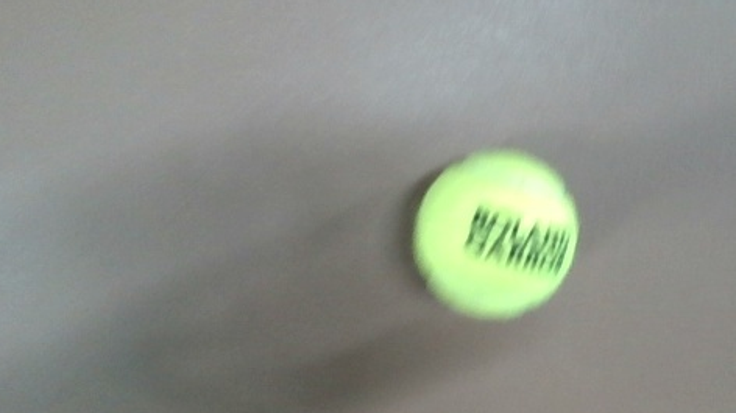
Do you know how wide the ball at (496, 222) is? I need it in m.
0.068 meters
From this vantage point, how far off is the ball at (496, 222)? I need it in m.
0.237 meters
